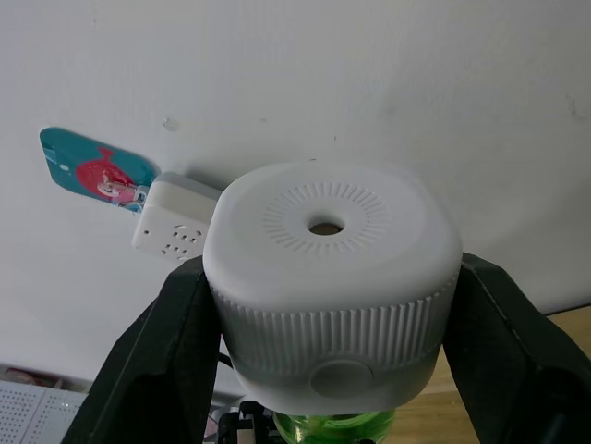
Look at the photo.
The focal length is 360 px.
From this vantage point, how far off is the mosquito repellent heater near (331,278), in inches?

about 2.6 in

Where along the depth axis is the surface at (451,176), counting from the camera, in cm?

about 21.7 cm

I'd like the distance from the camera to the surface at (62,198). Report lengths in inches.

about 11.5 in

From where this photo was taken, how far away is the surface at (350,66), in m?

about 0.168 m

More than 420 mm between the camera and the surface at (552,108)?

no

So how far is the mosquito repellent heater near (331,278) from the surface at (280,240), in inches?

about 0.7 in

